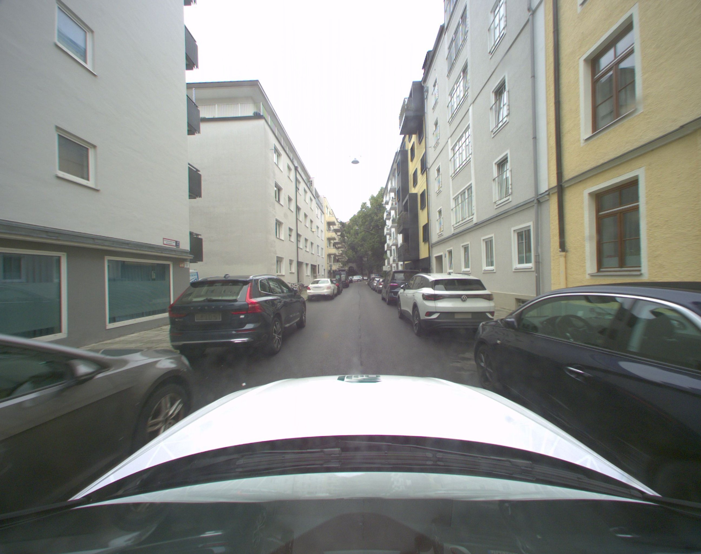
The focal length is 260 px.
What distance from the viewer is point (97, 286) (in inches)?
247

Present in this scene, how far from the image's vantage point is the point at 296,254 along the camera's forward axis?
25.5 m

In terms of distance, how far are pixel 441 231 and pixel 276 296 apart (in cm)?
1462

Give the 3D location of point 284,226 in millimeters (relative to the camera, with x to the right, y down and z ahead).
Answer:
(-5907, -3972, 21752)

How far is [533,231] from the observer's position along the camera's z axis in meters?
8.53

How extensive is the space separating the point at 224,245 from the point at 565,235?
18112 mm

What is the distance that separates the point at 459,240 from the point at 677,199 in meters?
9.97

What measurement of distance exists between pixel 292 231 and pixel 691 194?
77.1 ft

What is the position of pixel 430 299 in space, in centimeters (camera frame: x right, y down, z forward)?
(175, 55, 614)

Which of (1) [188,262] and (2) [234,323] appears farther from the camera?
(1) [188,262]

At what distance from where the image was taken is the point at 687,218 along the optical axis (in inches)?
180

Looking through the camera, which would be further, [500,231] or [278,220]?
[278,220]

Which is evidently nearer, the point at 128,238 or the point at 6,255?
the point at 6,255

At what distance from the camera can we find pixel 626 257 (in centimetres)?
581

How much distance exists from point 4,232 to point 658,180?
38.8 feet

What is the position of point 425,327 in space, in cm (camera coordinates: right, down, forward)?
(168, 123, 624)

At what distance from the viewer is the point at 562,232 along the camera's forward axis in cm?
727

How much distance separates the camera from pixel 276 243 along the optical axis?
64.9 feet

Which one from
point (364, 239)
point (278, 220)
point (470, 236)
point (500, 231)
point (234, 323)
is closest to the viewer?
point (234, 323)

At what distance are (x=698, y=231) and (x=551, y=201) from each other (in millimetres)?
3657

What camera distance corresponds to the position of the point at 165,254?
831 cm

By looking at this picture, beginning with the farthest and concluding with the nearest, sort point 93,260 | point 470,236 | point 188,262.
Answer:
point 470,236 > point 188,262 > point 93,260

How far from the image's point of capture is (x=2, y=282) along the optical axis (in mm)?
4785
